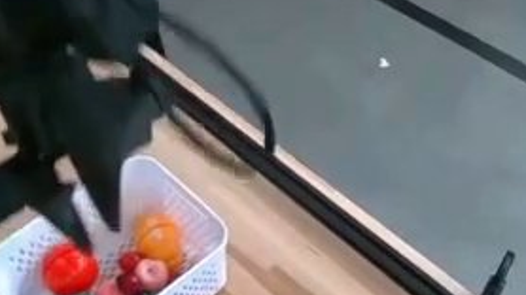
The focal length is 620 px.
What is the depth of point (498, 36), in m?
2.174
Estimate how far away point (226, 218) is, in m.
0.675
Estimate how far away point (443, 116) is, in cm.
196.5
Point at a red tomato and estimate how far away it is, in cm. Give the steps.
Location: (69, 265)
Edges: (50, 252), (87, 289)
Span in pixels = √((87 - 50)² + (289 - 252)²) = 52 px
Actual span ≈ 5.2 cm
Distance = focal length · actual span / span in pixels = 620 · 5.2 / 52 = 62.0 cm
